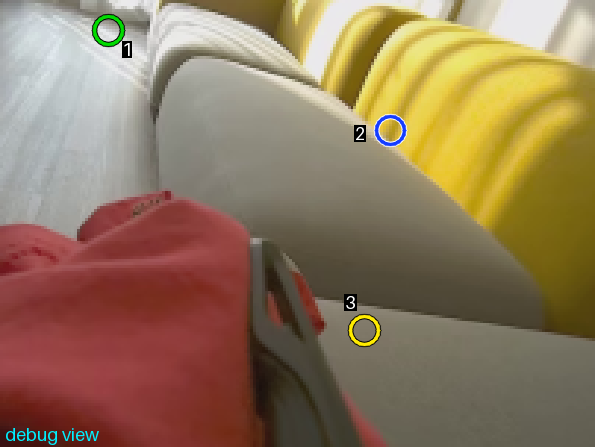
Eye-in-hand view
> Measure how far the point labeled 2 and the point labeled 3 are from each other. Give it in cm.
105.5cm.
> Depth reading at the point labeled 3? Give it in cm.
59.6cm.
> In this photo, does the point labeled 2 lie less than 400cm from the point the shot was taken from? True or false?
True.
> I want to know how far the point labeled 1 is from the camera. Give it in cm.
326.0cm.
